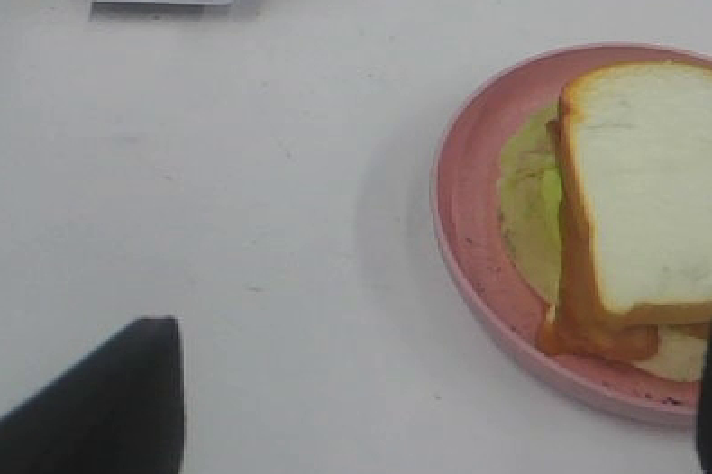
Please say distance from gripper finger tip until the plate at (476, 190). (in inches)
It's 12.4 inches.

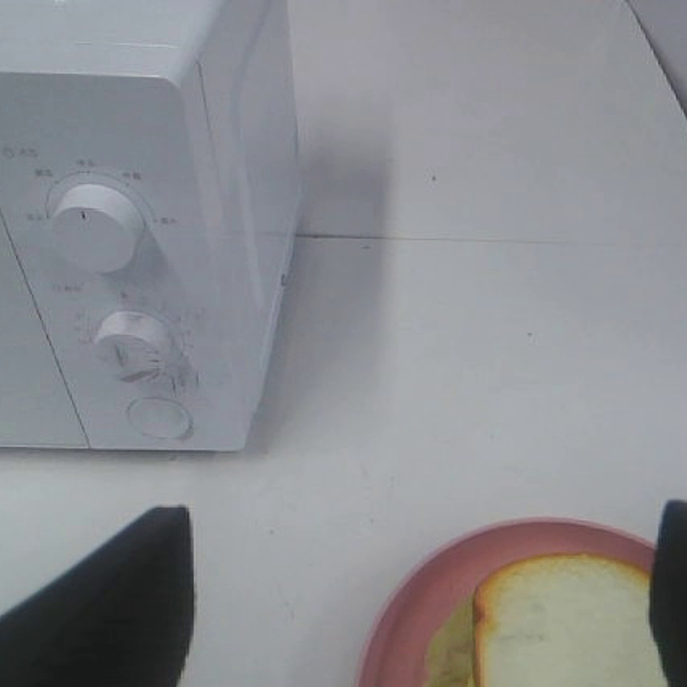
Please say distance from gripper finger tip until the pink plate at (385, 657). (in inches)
It's 11.8 inches.

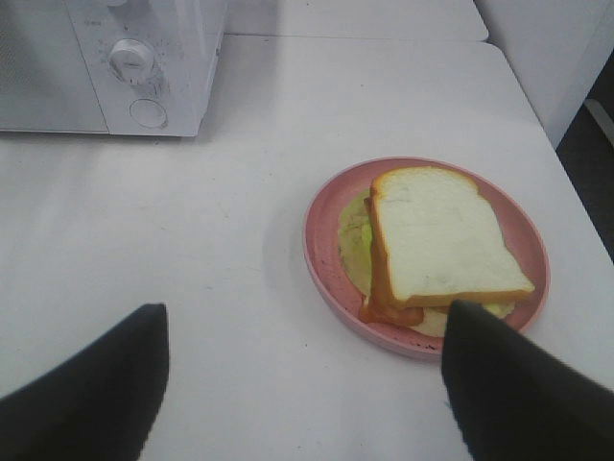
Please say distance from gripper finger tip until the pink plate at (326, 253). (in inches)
It's 12.0 inches.

